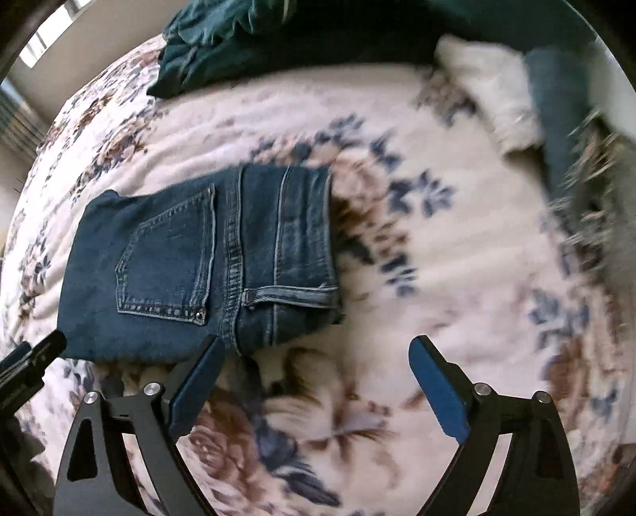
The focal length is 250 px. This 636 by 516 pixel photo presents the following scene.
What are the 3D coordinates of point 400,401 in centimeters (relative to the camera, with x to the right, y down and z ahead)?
(3.2, 5.2, 7.9)

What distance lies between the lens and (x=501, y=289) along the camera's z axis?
0.287 ft

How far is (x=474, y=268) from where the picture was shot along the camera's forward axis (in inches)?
3.57

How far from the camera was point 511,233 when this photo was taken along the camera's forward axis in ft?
0.308

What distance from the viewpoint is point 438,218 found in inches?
3.82

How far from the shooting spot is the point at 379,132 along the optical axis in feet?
0.363

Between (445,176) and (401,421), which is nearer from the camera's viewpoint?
(401,421)

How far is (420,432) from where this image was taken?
7.5 centimetres

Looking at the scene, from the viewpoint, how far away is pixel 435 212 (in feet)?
0.321

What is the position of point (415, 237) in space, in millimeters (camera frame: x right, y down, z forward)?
(41, -13, 95)

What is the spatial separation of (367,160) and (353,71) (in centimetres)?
9.0

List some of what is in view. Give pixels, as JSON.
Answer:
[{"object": "blue cloth", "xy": [556, 103]}]

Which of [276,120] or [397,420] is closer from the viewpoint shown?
[397,420]

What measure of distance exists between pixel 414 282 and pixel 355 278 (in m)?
0.024

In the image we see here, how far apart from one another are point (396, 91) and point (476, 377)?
167 mm

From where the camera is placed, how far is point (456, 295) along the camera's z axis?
88mm

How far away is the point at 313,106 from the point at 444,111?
0.277 ft
